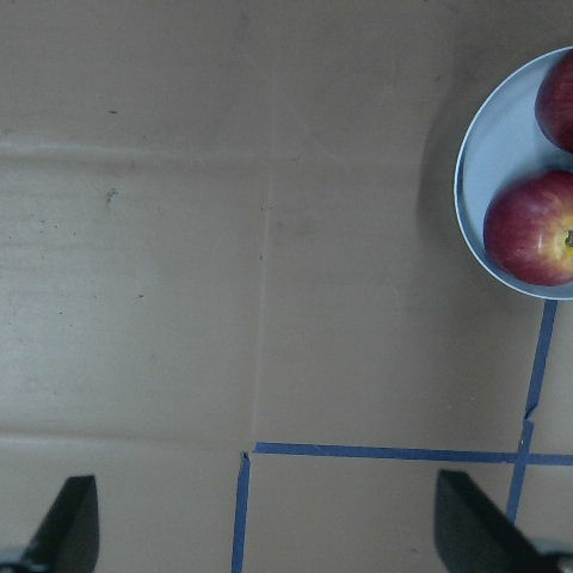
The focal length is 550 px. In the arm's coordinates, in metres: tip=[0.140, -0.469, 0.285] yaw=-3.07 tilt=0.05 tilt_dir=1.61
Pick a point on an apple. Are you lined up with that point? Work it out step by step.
Apple: pixel (542, 232)
Spot straight below the gripper: (240, 304)
Gap right in the picture ≈ 0.196 m
Gap up in the picture ≈ 0.056 m
Picture right, in the arm's axes = (cos(yaw), sin(yaw)) = (cos(-3.07), sin(-3.07)) = (-0.997, -0.072)
Picture up, in the arm's axes = (-sin(yaw), cos(yaw)) = (0.072, -0.997)
Move = gap right × picture right + gap up × picture up = 0.196 × (-0.997, -0.072) + 0.056 × (0.072, -0.997) = (-0.191, -0.070) m
Target = tip + move = (0.140, -0.469) + (-0.191, -0.070) = (-0.051, -0.539) m
Distance to move = √((-0.191)² + (-0.070)²) = 0.203 m
Lined up (within 0.02 m)? 0.203 ≥ 0.02, so no
